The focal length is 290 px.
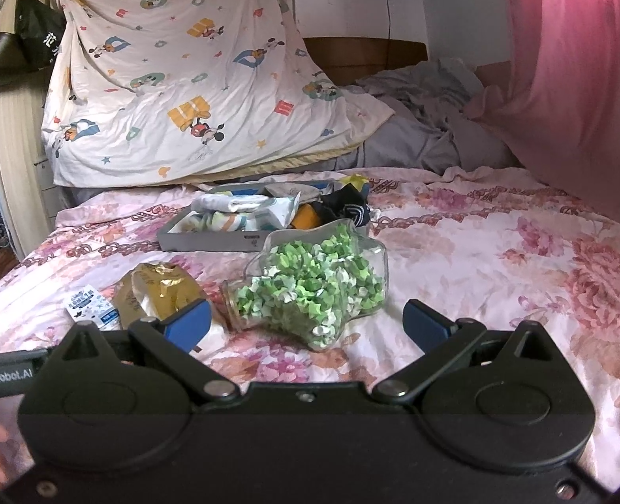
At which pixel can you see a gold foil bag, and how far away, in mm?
(160, 294), 240 mm

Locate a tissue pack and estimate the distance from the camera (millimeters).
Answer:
[279, 209], 416 millimeters

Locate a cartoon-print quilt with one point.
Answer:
(191, 85)

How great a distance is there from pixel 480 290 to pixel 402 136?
1.701 feet

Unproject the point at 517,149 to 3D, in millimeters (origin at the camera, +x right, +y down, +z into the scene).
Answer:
(650, -310, 707)

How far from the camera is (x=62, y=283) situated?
37.1 centimetres

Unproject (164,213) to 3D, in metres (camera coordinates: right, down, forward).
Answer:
(-0.352, -0.091, 0.645)

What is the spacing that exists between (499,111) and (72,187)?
1.347 meters

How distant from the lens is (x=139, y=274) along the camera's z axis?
25.3 cm

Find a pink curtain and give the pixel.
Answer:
(566, 73)

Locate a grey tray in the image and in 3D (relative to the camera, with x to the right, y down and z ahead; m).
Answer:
[200,242], at (-0.177, -0.014, 0.454)

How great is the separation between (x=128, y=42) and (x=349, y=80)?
3.434 feet

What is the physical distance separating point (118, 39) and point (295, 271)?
1.258 meters

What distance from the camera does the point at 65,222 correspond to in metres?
0.597

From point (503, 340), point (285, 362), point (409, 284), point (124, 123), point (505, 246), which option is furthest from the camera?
point (124, 123)

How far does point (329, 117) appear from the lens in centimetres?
69.4

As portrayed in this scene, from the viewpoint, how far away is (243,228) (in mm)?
451

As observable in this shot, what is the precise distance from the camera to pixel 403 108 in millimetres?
812

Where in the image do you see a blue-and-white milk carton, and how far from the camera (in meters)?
[91,307], 0.245 meters

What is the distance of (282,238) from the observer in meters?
0.348

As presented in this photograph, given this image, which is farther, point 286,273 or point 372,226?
point 372,226

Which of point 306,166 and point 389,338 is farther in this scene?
point 306,166

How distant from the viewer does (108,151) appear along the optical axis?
2.039ft
